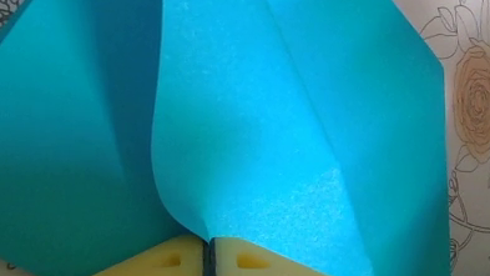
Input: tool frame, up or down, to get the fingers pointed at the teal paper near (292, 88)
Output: For pointing at the teal paper near (292, 88), the required vertical shift in the gripper frame is up.
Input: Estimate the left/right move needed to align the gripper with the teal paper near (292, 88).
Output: 1.7 centimetres to the right to line up with the teal paper near (292, 88).
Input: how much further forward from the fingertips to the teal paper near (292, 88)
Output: About 1.9 centimetres along the axis.
